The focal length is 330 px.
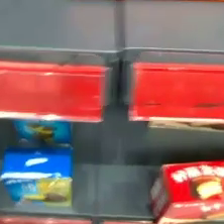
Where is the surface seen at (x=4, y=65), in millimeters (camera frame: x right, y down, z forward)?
(-69, -30, 204)

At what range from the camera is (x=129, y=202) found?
611mm

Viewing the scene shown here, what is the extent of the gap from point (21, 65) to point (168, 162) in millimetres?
490

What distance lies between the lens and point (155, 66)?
0.208m

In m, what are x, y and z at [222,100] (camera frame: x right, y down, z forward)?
(0.072, -0.008, 0.223)

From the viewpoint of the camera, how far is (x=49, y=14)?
0.224 meters

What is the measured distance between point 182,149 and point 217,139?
2.98 inches

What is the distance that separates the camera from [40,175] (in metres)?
0.486

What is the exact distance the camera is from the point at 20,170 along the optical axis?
0.488 m

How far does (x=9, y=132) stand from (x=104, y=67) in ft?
1.645

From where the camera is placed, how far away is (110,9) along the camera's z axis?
230 millimetres

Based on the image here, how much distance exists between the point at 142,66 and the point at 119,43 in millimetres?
22

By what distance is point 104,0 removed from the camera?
234 millimetres

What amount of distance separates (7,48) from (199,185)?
15.06 inches

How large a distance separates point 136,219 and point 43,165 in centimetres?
20.8

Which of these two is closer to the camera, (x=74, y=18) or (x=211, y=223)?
(x=74, y=18)

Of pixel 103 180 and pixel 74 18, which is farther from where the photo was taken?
pixel 103 180

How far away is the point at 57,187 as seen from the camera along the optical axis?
0.519 metres

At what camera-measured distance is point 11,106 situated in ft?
0.741

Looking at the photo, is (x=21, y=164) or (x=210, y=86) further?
(x=21, y=164)

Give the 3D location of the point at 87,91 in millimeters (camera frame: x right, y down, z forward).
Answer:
(-17, -14, 218)
